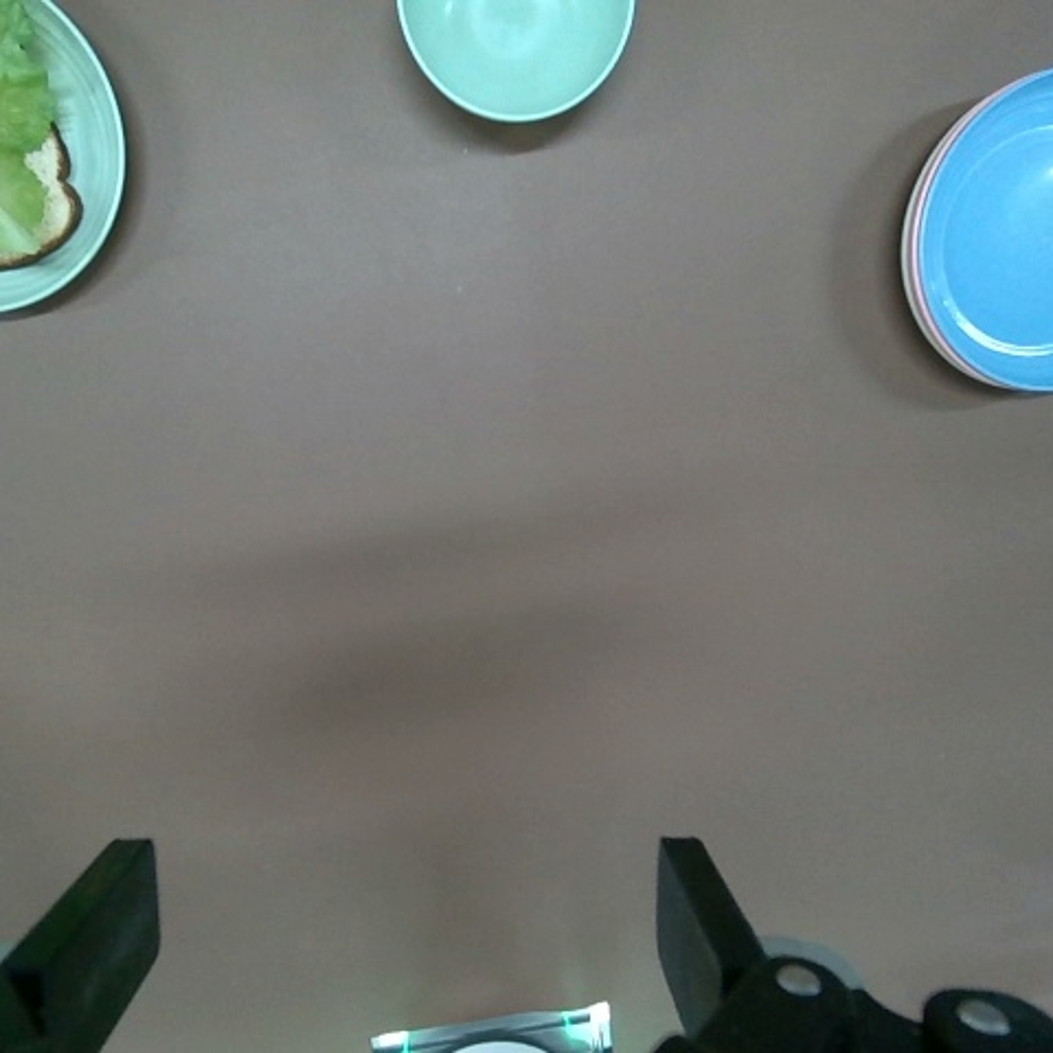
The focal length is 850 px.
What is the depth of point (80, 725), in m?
0.609
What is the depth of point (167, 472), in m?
0.572
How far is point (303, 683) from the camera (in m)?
0.610
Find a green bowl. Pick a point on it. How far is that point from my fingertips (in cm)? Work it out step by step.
Where the fingertips would meet: pixel (409, 857), depth: about 16.4 cm
Green bowl: pixel (512, 60), depth: about 51.3 cm
Forward = object depth - fingertip depth = 51.3 - 16.4 = 34.9 cm
Right of the fingertips: about 4.0 cm
Down from the fingertips: about -35.1 cm
Total distance = sqrt(forward^2 + right^2 + down^2) = sqrt(34.9^2 + 4.0^2 + (-35.1)^2) = 49.7 cm
